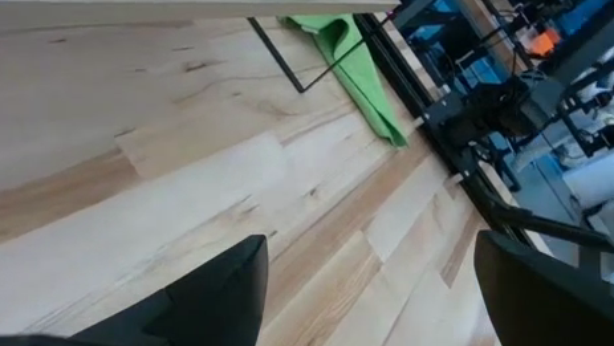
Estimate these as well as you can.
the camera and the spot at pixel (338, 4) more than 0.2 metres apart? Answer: yes
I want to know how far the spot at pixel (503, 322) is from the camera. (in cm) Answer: about 8.9 centimetres
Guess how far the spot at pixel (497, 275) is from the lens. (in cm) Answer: about 9.1 centimetres
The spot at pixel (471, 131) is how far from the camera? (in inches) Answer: about 25.7 inches
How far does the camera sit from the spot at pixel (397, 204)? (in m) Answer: about 0.520 metres
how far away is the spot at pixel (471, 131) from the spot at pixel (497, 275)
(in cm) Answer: about 60.6 centimetres
